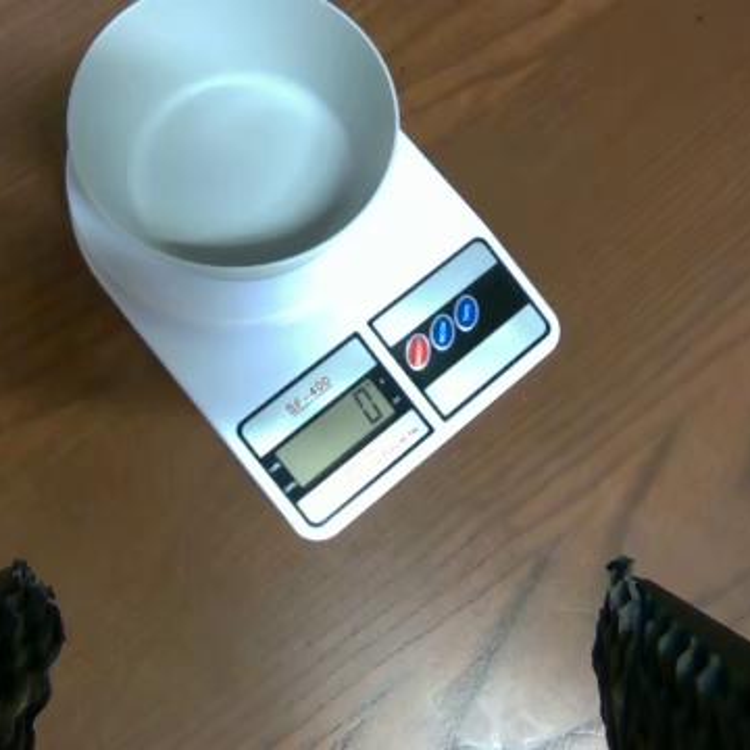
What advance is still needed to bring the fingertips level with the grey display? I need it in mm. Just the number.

179

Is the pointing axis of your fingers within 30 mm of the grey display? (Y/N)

N

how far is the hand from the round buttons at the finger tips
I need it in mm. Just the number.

220

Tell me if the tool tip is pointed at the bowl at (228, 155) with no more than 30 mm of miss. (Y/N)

N

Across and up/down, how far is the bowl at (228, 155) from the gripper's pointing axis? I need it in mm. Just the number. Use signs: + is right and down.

[-44, -30]

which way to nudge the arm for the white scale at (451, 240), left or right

right

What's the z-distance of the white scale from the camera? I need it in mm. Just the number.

308

